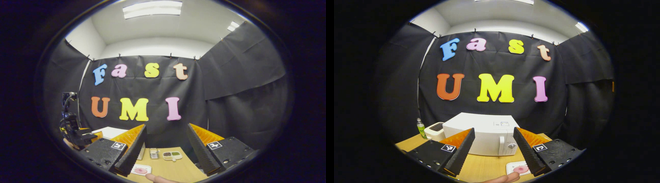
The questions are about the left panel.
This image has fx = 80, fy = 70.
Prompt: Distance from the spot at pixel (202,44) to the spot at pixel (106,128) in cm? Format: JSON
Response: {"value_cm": 299.9}

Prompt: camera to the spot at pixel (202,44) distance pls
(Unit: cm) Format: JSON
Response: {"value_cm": 181.2}

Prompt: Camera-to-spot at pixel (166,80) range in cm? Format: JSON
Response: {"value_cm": 102.8}

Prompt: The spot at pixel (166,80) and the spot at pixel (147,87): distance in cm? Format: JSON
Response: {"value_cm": 26.9}

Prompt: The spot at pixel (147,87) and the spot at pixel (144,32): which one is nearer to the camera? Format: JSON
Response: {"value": "spot at pixel (147,87)"}

